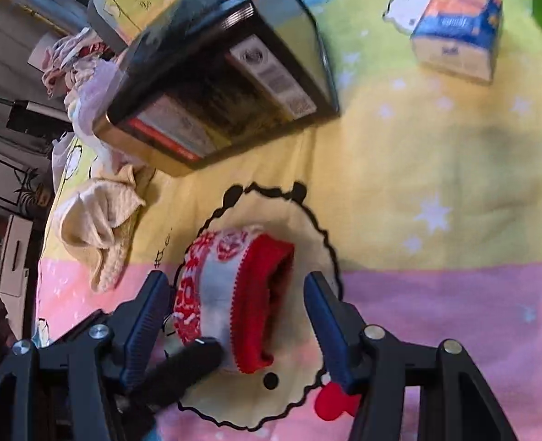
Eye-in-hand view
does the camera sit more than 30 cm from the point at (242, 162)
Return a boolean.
False
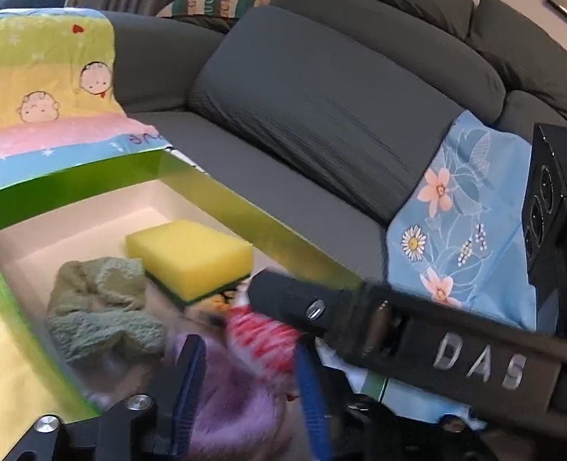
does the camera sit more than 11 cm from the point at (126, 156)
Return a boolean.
True
